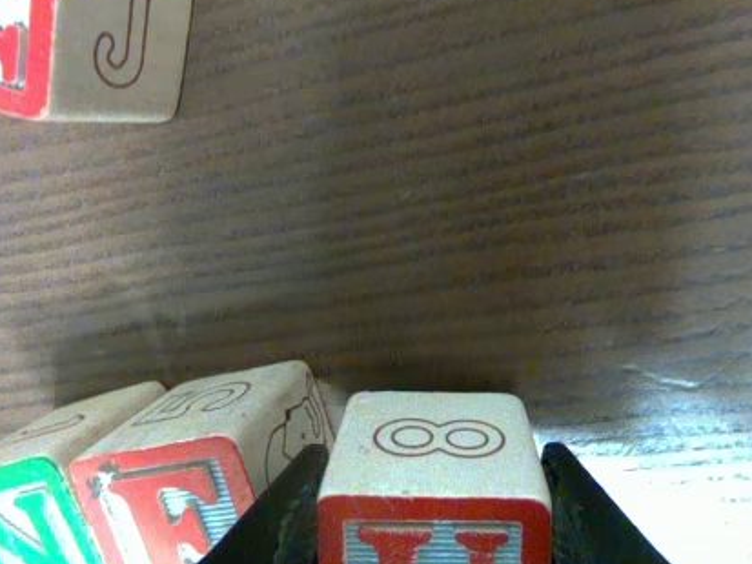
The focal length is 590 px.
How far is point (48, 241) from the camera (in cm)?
11.8
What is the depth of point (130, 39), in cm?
8.9
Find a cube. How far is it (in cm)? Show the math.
Pixel: (432, 499)
Endpoints: (319, 495), (548, 495)
Apparent size = 548 - 319 = 229 px
Actual size ≈ 2.8 cm
Depth = focal length · actual size / apparent size = 590 · 2.8 / 229 = 7.2 cm
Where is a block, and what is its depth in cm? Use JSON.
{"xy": [31, 31], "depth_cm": 7.6}
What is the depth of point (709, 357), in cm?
10.0
